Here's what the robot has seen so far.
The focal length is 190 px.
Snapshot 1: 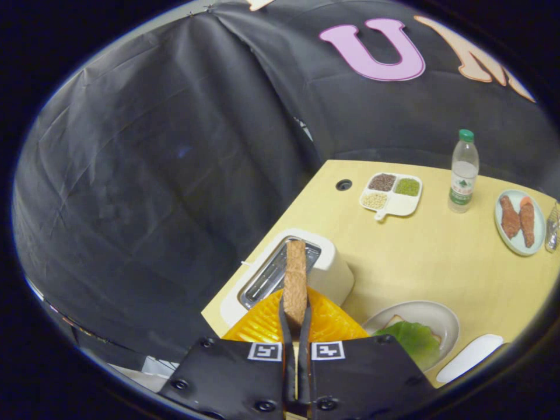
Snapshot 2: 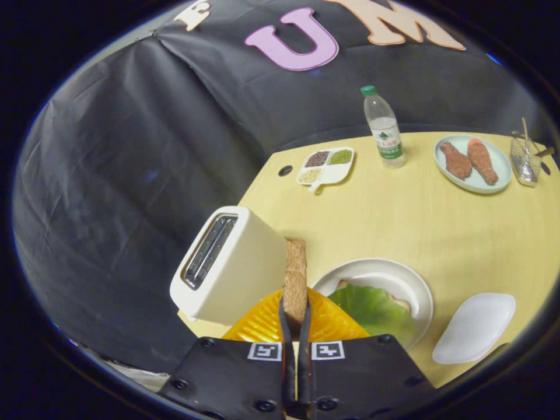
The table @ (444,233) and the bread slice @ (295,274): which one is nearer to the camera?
the bread slice
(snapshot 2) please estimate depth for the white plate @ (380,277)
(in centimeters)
approx. 24.9 cm
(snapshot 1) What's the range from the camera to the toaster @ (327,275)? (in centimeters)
approx. 23.2 cm
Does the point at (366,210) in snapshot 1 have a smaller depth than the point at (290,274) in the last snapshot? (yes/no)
no
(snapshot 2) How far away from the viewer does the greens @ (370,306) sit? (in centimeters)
approx. 21.0 cm
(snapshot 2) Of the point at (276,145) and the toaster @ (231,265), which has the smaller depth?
the toaster @ (231,265)
